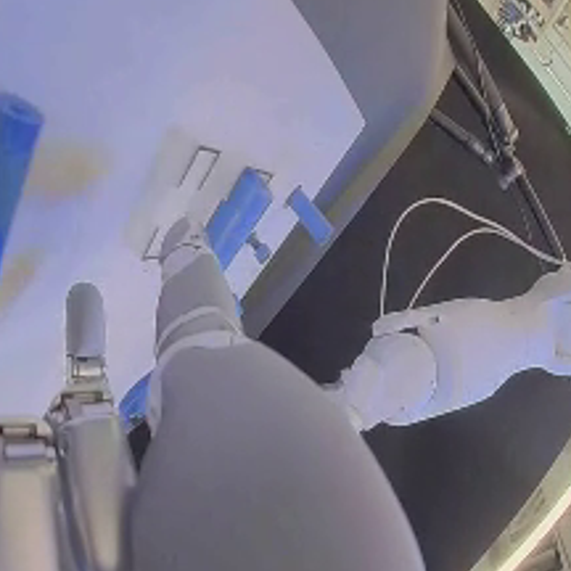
Prompt: Can you tell how far the blue cylinder @ <1, 191> is from the camera in mm? A rough figure will do. Answer in a sentence.
Response: The camera is separated from the blue cylinder @ <1, 191> by 73 mm.

Prompt: At what distance from the camera does the spot at <432, 154> appear in mm? A rough figure will do. Answer in a sentence.
Response: The z-distance from the camera to the spot at <432, 154> is 751 mm.

Prompt: Which has more distance from the camera: the spot at <112, 6> or the spot at <218, 56>? Answer in a sentence.
Response: Checking the spot at <218, 56> against the spot at <112, 6>, the farther from the camera turns out to be the spot at <218, 56>.

